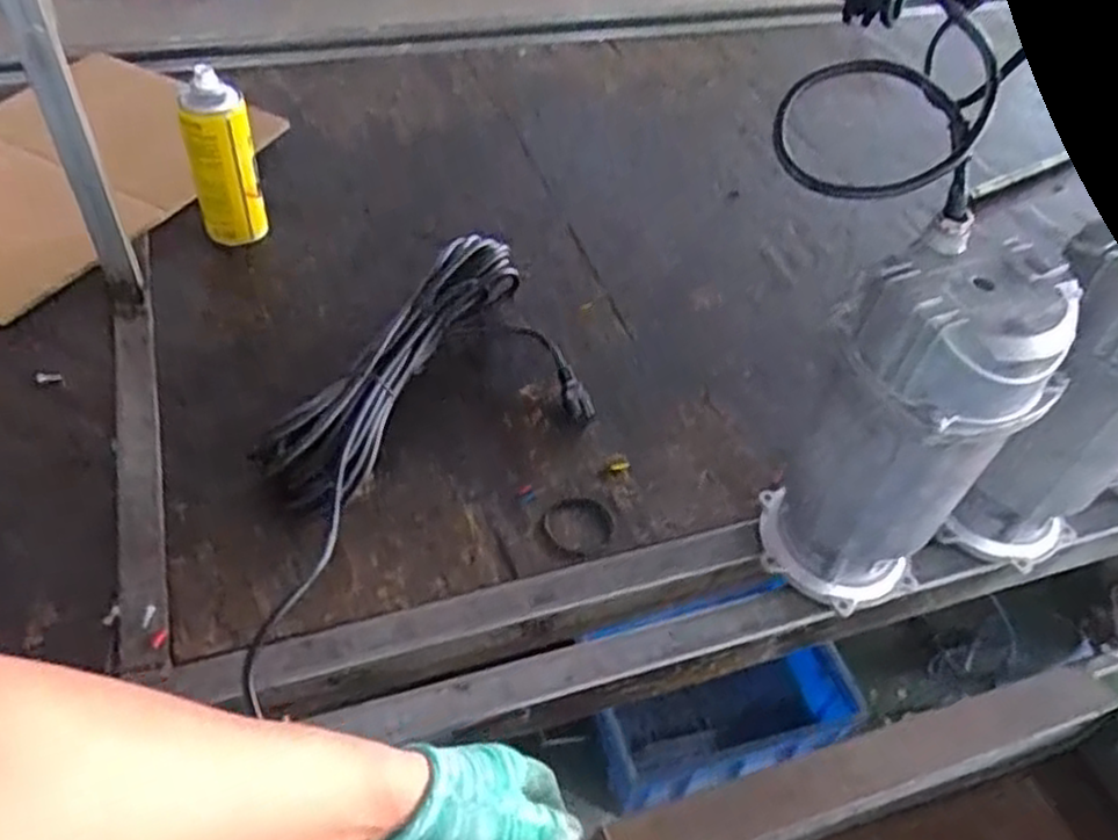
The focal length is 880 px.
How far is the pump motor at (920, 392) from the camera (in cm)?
64.6
